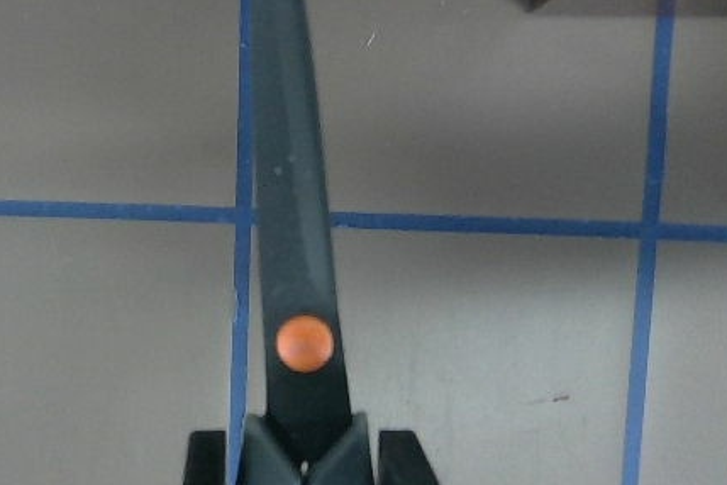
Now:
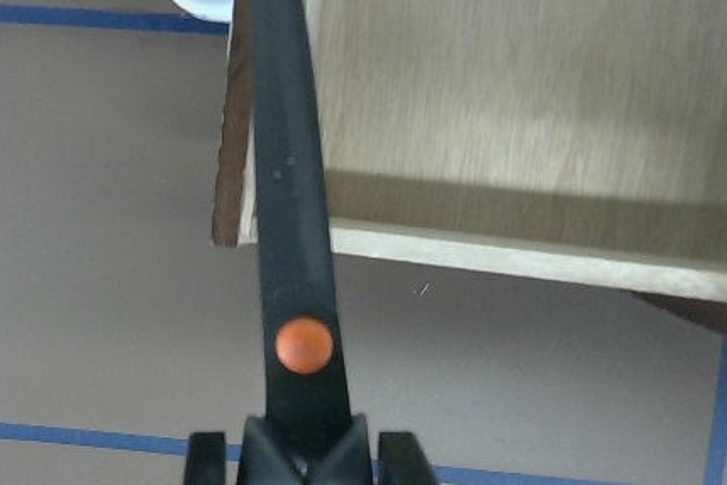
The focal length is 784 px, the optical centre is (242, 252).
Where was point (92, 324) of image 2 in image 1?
[51, 97]
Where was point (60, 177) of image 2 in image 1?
out of view
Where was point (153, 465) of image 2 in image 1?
[113, 229]
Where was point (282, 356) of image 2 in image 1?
moved
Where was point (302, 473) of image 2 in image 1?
moved
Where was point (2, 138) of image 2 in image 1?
out of view
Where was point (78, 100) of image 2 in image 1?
out of view
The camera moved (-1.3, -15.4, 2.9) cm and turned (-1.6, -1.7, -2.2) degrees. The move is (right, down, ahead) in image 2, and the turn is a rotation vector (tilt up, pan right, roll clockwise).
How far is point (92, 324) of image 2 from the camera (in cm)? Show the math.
Match in image 1: (51, 97)
Lens distortion: small
Without the rotation = (51, 97) rotated by (1.6, 1.7, 2.2) degrees = (81, 68)
Disparity in y = 68 - 324 = -256 px
Pixels from centre = 68 - 252 = -184 px
Depth = (focal length * move down - pixels from centre * move ahead) / disparity = (784 * (-15.4) - (-184) * 2.9) / (-256) = (-12073.6 - (-533.6)) / (-256) = -11540 / (-256) = 45.1 cm
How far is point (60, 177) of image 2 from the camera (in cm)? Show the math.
Match in image 1: out of view, so can't triangulate
Estimated depth ≈ 44.7 cm
